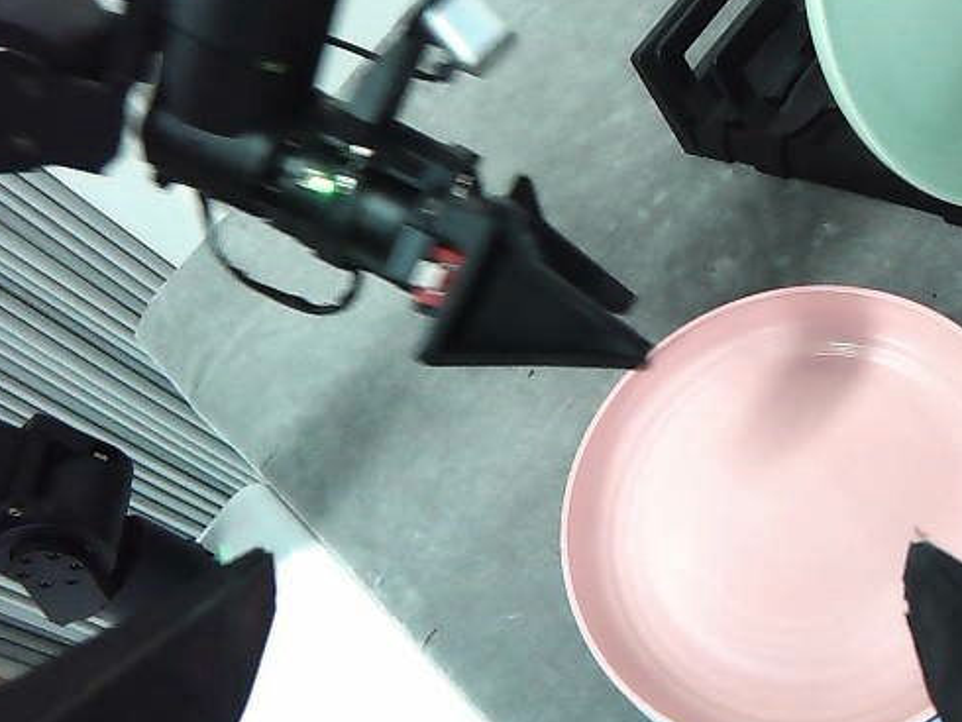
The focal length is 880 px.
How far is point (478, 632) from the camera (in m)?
0.444
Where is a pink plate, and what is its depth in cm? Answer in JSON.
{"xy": [813, 428], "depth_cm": 40.0}
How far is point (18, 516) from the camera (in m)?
0.448
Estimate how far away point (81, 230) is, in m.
1.429
